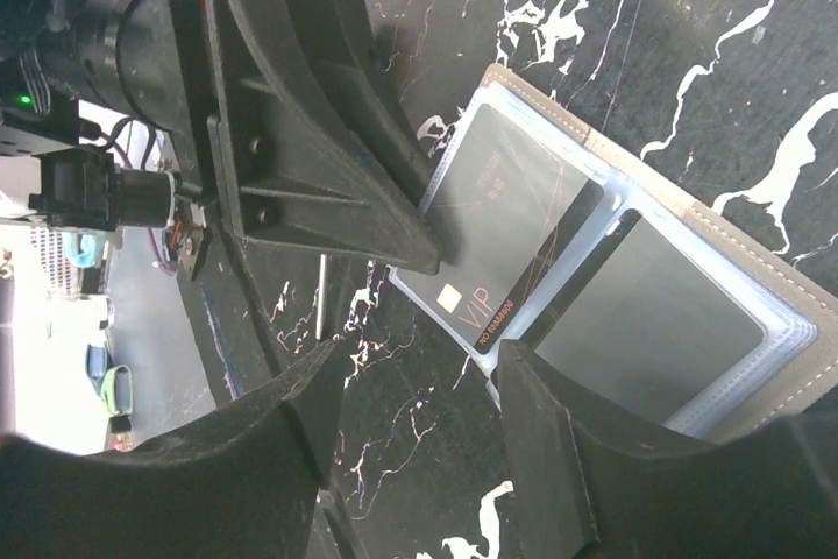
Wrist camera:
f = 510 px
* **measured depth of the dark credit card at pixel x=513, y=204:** 7.1 inches
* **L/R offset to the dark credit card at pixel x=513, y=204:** Right: 1.3 inches
